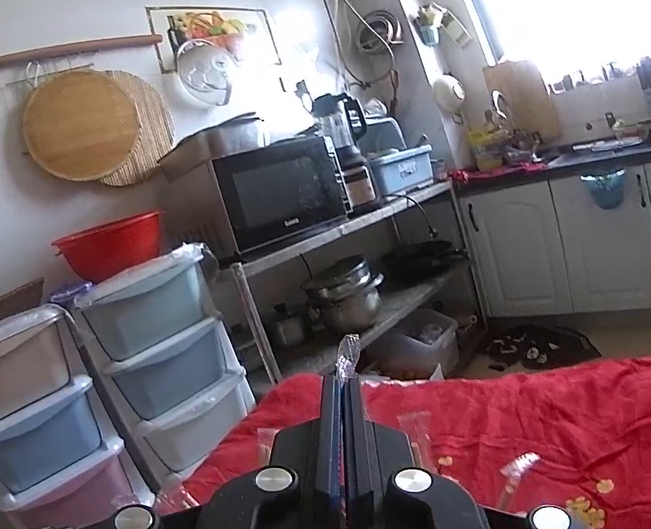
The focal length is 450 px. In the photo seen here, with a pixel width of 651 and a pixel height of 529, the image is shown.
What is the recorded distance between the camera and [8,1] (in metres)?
0.98

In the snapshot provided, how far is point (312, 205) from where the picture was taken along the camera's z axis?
1.28 metres

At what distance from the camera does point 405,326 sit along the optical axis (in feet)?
5.49

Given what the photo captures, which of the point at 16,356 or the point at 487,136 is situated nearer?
the point at 16,356

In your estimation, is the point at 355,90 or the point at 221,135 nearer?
the point at 221,135

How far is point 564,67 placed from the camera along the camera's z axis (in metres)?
1.91

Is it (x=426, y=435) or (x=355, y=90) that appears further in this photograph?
(x=355, y=90)

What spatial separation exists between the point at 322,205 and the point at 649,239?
1.26 meters

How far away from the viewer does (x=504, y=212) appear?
5.869ft

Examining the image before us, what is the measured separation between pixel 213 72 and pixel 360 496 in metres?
1.61

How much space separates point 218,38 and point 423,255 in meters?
1.24

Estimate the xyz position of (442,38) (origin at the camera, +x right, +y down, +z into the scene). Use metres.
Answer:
(0.637, -1.261, 2.192)

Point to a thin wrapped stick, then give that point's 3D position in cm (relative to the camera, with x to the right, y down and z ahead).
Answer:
(344, 376), at (0.5, 3.1, 12.2)

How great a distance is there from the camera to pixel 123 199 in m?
1.26

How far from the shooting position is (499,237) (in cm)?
184.0

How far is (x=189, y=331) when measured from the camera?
1007mm

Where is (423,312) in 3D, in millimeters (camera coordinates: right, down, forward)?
(389, 189, 1739)

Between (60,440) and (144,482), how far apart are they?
25.6 cm
